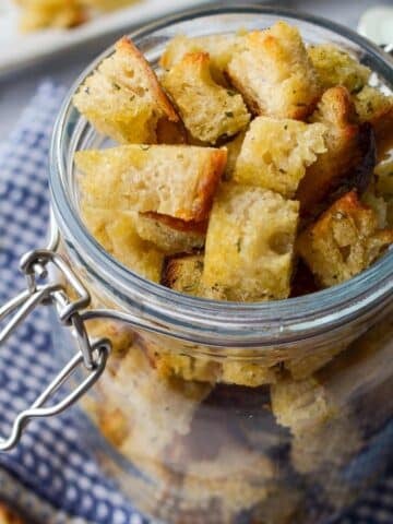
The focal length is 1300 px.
- Estimate depth: the surface at (278, 242).
- 32.8 cm
- Say the depth of the crouton located at (152, 179).
- 32.8 cm
- Find the depth of the surface at (238, 298).
- 33.1 cm
- Is the separation between the surface at (370, 402) and the camera under 58 cm?
- Yes
- distance from camera to the surface at (304, 138)?
- 32.7 cm
- how far is the crouton located at (152, 179) from the surface at (304, 138) in real life
- 4.0 cm
